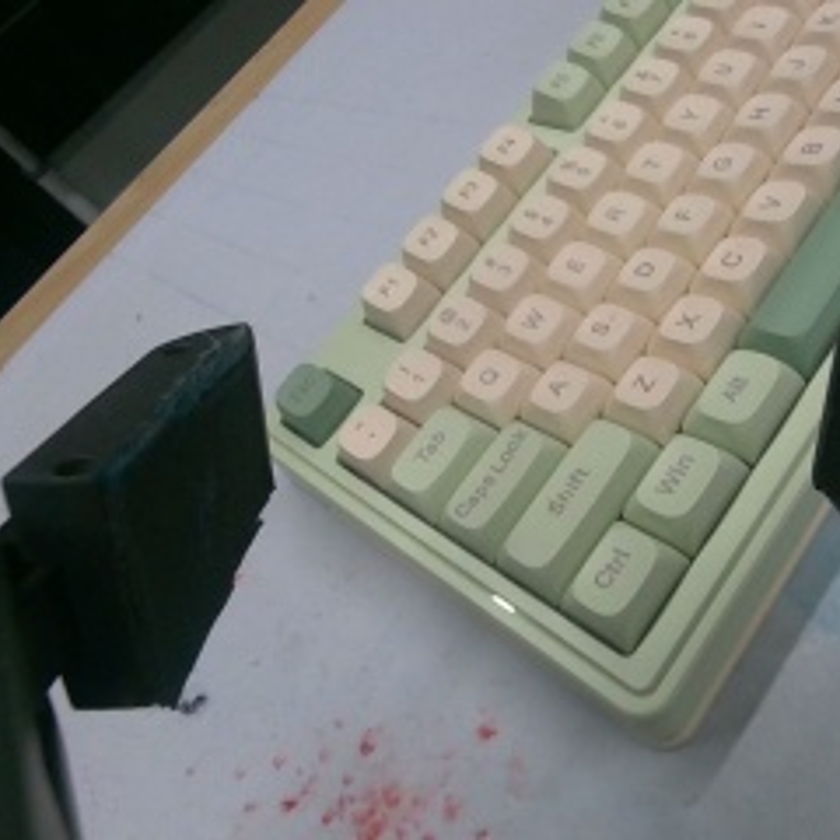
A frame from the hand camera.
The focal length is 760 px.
Between the Ctrl key at pixel (631, 575) and the keyboard, which is further from where the shot was taken? -> The keyboard.
how far apart the keyboard at pixel (747, 180) and the Ctrl key at pixel (631, 575)
Roughly is fine. -> About 4 inches.
